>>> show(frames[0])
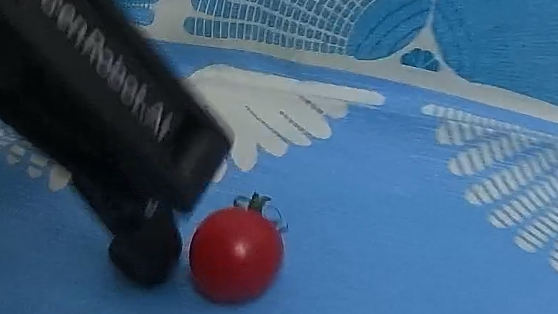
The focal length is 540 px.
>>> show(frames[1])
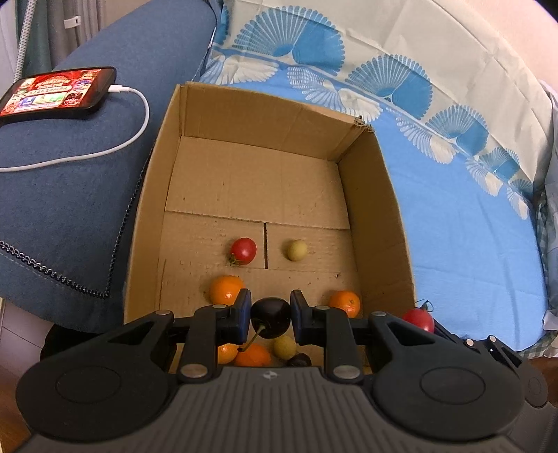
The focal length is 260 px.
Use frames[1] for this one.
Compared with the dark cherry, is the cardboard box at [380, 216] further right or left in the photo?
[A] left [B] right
B
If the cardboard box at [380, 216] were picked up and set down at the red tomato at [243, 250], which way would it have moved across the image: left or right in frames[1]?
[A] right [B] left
B
